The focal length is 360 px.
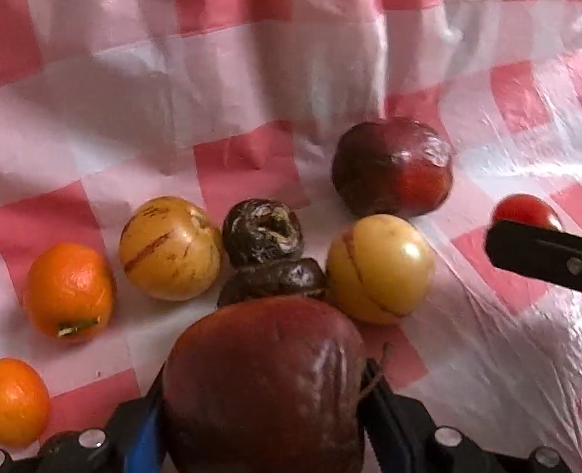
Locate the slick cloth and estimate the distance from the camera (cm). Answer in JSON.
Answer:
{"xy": [96, 69], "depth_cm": 12.0}

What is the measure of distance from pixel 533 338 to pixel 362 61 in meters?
0.16

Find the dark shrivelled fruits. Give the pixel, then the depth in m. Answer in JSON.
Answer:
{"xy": [272, 277], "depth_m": 0.129}

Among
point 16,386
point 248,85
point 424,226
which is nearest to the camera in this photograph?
point 16,386

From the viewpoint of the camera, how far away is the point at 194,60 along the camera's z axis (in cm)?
13.7

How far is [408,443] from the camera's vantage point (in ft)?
0.23

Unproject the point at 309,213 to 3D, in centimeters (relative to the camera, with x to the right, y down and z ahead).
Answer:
(1.0, -1.3, 20.1)

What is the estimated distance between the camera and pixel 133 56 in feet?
0.41

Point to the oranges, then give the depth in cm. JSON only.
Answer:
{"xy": [68, 290], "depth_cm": 12.5}

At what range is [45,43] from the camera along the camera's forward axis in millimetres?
102

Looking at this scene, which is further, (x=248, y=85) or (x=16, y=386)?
(x=248, y=85)

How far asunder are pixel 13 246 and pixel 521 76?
1.196 feet

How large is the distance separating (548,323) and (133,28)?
0.23m

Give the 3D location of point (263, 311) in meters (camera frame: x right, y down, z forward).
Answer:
(-0.007, 0.019, 0.088)

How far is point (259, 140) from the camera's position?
187mm

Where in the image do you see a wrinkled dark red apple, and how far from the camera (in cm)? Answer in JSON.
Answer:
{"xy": [266, 408], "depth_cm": 7.2}

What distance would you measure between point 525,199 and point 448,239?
0.06m

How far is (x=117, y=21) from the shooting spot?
0.11 meters

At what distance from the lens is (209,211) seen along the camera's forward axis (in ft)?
0.62

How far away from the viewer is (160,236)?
137 mm

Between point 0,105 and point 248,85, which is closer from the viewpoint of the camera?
point 0,105
